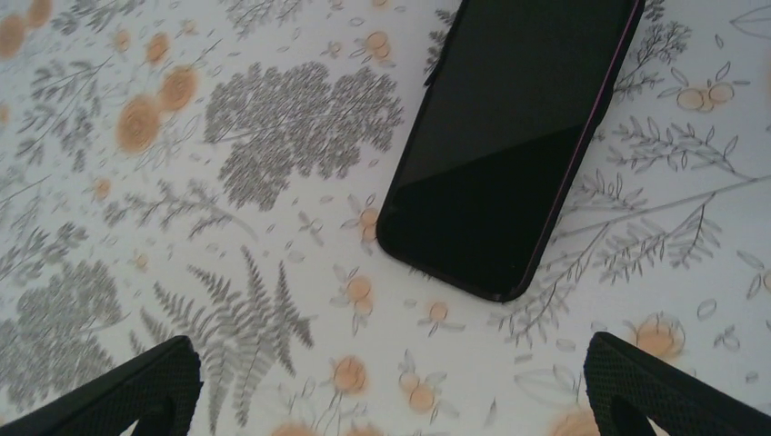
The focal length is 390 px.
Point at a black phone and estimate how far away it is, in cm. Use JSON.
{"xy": [509, 145], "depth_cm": 17.3}
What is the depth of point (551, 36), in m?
0.170
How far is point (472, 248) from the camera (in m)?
0.176
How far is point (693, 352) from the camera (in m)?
0.152
